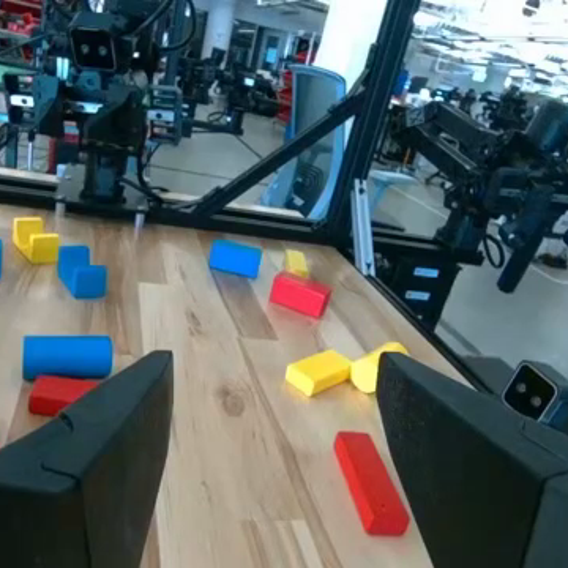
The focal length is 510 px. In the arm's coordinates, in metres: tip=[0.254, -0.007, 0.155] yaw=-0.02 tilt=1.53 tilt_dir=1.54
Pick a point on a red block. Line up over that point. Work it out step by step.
Red block: pixel (384, 515)
Spot straight below the gripper: below the picture
Offset right in the picture ≈ 0.110 m
Offset up in the picture ≈ 0.135 m
Picture right, in the arm's axes = (cos(yaw), sin(yaw)) = (cos(-0.02), sin(-0.02)) = (1.000, -0.020)
Picture up, in the arm's axes = (-sin(yaw), cos(yaw)) = (0.020, 1.000)
Move = offset right · picture right + offset up · picture up = 0.110 · (1.000, -0.020) + 0.135 · (0.020, 1.000) = (0.113, 0.133) m
New position = tip + move = (0.254, -0.007) + (0.113, 0.133) = (0.367, 0.126) m
Distance to move = √(0.113² + 0.133²) = 0.175 m
Lined up to begin with (within 0.02 m)? 0.175 ≥ 0.02, so no
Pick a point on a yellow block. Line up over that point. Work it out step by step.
Yellow block: pixel (321, 371)
Spot straight below the gripper: below the picture
Offset right in the picture ≈ 0.092 m
Offset up in the picture ≈ 0.282 m
Picture right, in the arm's axes = (cos(yaw), sin(yaw)) = (cos(-0.02), sin(-0.02)) = (1.000, -0.020)
Picture up, in the arm's axes = (-sin(yaw), cos(yaw)) = (0.020, 1.000)
Move = offset right · picture right + offset up · picture up = 0.092 · (1.000, -0.020) + 0.282 · (0.020, 1.000) = (0.098, 0.280) m
New position = tip + move = (0.254, -0.007) + (0.098, 0.280) = (0.352, 0.273) m
Distance to move = √(0.098² + 0.280²) = 0.297 m
Lined up to begin with (within 0.02 m)? 0.297 ≥ 0.02, so no
